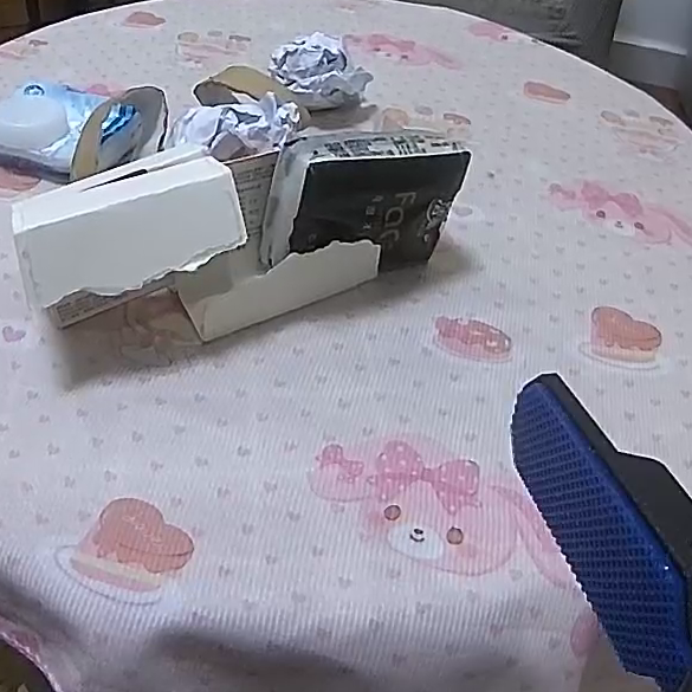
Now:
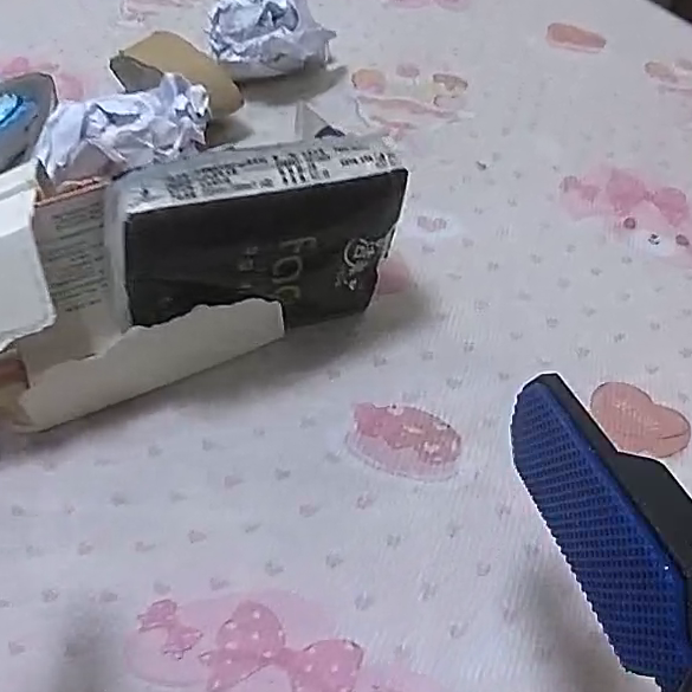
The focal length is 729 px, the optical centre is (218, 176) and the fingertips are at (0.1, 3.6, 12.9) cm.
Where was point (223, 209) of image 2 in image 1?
[364, 167]
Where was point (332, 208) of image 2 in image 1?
[425, 175]
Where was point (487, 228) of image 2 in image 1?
[502, 215]
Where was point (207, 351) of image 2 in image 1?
[326, 284]
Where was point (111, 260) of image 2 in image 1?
[278, 206]
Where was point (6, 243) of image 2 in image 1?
[211, 184]
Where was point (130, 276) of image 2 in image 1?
[299, 212]
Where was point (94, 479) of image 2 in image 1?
[255, 372]
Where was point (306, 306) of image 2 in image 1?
[396, 252]
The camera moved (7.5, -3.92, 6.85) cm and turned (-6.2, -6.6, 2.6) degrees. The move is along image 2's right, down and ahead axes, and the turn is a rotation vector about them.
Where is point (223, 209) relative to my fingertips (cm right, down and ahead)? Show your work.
In image 1: (364, 167)
Lens distortion: small
Corrected for the turn = (364, 167) rotated by (6.2, 6.6, -2.6) degrees = (453, 77)
Parallax in x = 453 - 223 = 230 px
Pixels from centre = 453 - 218 = 235 px
Depth = (focal length * move right - pixels from centre * move ahead) / parallax = (729 * 7.5 - 235 * 6.85) / 230 = (5467.5 - 1609.75) / 230 = 3857.75 / 230 = 16.8 cm
Right of the camera = (x - centre x) * depth / focal length = (223 - 218) * 16.8 / 729 = 0.1 cm
Down from the camera = (y - centre y) * depth / focal length = (209 - 176) * 16.8 / 729 = 0.8 cm
From the fingertips = (right, down, depth) - fingertips = (0.1, 0.8, 16.8) - (0.1, 3.6, 12.9) = (0.0, -2.8, 3.9) cm
Would the fingertips close on that exact spot? no
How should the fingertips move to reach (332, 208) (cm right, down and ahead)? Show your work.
In image 1: (425, 175)
Lens distortion: small
Corrected for the turn = (425, 175) rotated by (6.2, 6.6, -2.6) degrees = (519, 82)
Parallax in x = 519 - 332 = 187 px
Pixels from centre = 519 - 218 = 301 px
Depth = (focal length * move right - pixels from centre * move ahead) / parallax = (729 * 7.5 - 301 * 6.85) / 187 = (5467.5 - 2061.85) / 187 = 3405.65 / 187 = 18.2 cm
Right of the camera = (x - centre x) * depth / focal length = (332 - 218) * 18.2 / 729 = 2.8 cm
Down from the camera = (y - centre y) * depth / focal length = (208 - 176) * 18.2 / 729 = 0.8 cm
From the fingertips = (right, down, depth) - fingertips = (2.8, 0.8, 18.2) - (0.1, 3.6, 12.9) = (2.7, -2.8, 5.3) cm
Would the fingertips close on that exact spot? no
